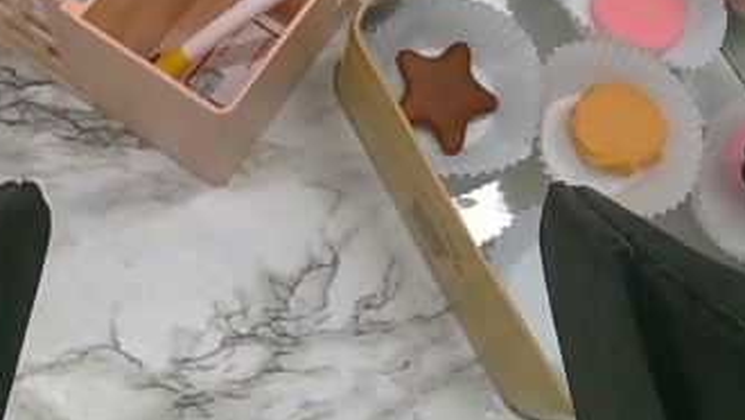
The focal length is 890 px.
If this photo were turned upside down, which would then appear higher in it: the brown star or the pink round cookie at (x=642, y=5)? the brown star
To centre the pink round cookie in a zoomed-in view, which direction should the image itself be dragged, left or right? left
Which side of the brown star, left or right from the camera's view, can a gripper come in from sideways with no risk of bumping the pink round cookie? left
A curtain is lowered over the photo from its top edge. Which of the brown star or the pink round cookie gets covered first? the pink round cookie
